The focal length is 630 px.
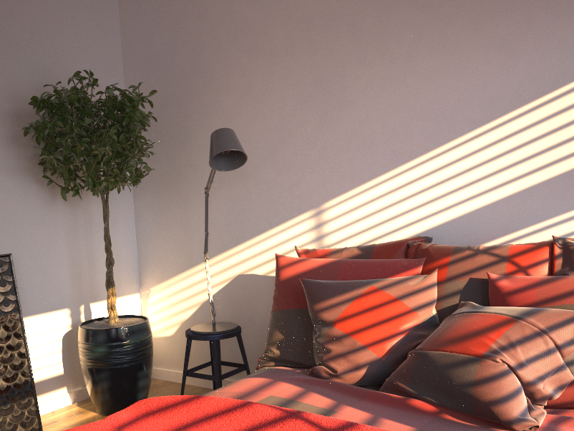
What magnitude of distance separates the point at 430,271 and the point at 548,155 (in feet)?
2.47

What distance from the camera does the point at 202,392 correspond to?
4.07m

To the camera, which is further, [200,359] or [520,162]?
[200,359]

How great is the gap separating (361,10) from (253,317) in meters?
1.88

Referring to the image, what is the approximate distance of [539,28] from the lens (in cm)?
292

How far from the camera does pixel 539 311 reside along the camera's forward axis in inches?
87.1

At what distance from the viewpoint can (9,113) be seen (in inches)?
146

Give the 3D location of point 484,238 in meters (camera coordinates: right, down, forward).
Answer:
(0.97, 0.11, 3.10)

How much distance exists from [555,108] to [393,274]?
104 centimetres

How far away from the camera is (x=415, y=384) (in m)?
2.22

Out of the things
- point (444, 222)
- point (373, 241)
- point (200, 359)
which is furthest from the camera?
point (200, 359)

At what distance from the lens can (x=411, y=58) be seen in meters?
3.27

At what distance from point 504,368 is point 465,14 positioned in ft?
5.96

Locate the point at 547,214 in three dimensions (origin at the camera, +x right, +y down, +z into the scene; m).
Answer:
(1.20, 0.00, 2.93)

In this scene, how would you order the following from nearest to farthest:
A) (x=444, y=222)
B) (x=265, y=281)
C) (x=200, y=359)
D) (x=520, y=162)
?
1. (x=520, y=162)
2. (x=444, y=222)
3. (x=265, y=281)
4. (x=200, y=359)

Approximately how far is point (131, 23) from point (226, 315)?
2.04 meters

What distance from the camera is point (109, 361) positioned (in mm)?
3613

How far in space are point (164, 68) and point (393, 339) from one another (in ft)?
8.34

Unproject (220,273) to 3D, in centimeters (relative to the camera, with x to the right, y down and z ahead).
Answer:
(-43, 38, 405)

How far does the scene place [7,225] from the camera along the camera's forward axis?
144 inches

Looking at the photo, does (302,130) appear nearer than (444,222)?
No

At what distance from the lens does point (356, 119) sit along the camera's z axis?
11.3 ft

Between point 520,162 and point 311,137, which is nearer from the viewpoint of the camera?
point 520,162
